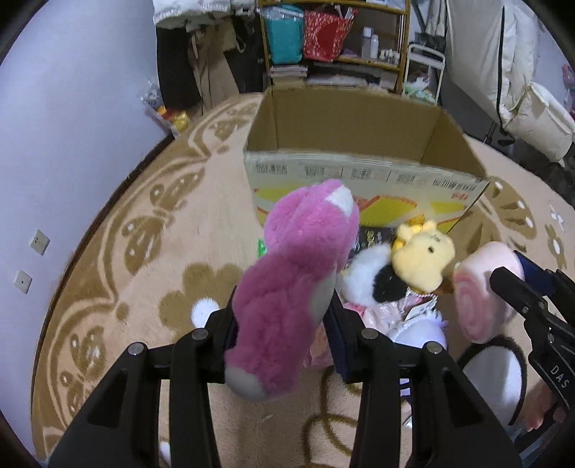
the pink plush bear est. width: 1.5 in
straight-line distance the pink plush bear at (282, 296) to the beige flowered blanket at (176, 242): 8.9 in
far object the pink plush bear vs the beige flowered blanket: The beige flowered blanket
